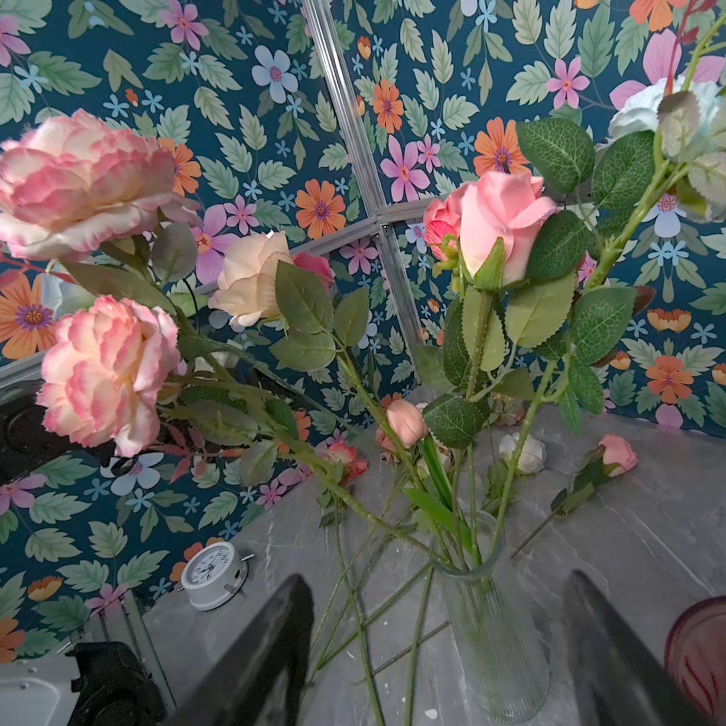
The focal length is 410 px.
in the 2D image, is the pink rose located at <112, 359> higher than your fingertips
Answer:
Yes.
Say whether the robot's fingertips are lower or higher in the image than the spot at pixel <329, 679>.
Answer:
Higher.
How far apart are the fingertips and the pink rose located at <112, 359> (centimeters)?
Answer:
16.4 centimeters.
